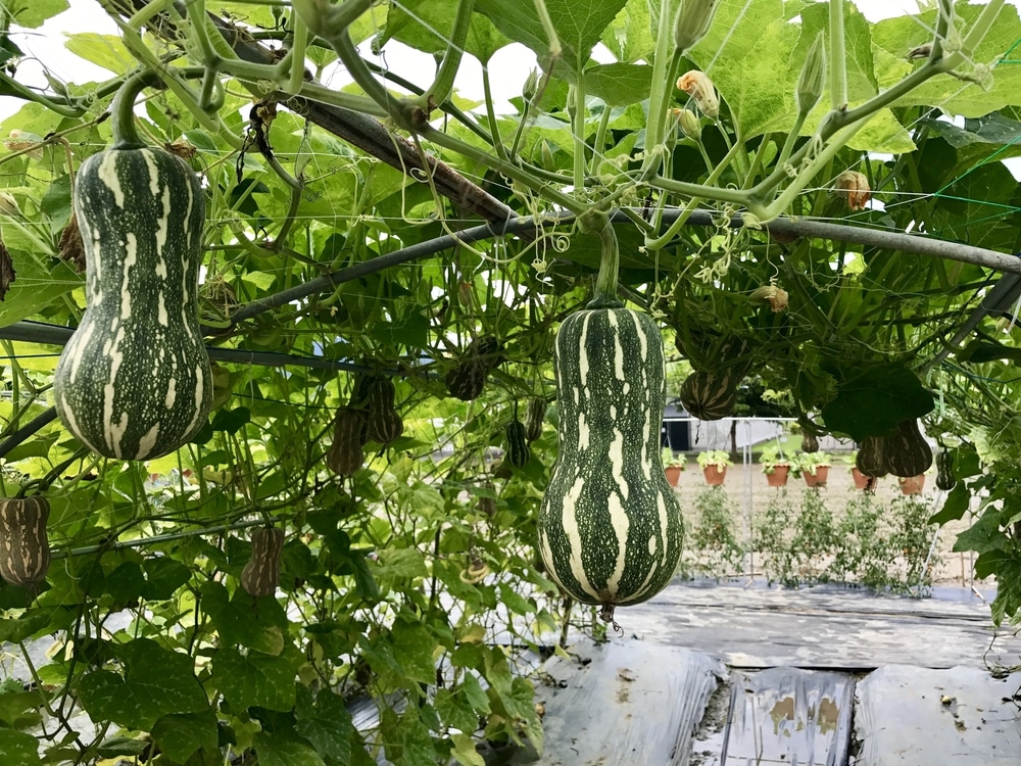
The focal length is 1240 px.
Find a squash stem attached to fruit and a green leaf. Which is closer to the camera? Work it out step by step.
Squash stem attached to fruit: at (606, 267), depth ~ 108.7 cm
Green leaf: at (143, 686), depth ~ 162.2 cm
Comparison: 108.7 < 162.2
Answer: squash stem attached to fruit
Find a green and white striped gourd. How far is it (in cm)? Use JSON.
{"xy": [136, 305], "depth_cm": 99.9}
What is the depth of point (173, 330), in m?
1.011
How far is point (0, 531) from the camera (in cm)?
146.3
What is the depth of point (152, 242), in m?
1.010
